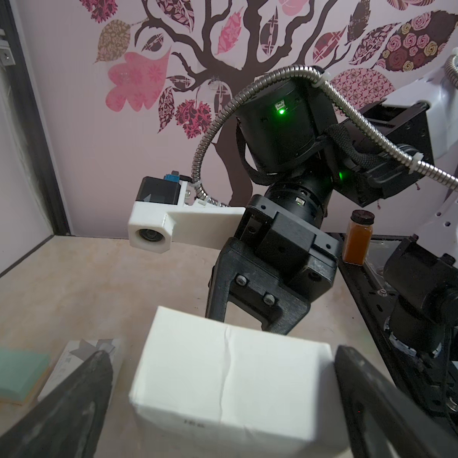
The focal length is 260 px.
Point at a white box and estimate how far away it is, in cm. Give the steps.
Pixel: (231, 388)
Opposite edges: (136, 371), (343, 417)
Span in pixels = √((343 − 136)² + (417 − 371)²) = 212 px
Physical span ≈ 6.9 cm
Distance from the camera = focal length × physical span / span in pixels = 260 × 6.9 / 212 = 8.5 cm
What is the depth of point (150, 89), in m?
0.588
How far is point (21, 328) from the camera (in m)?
0.422
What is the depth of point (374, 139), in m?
0.200
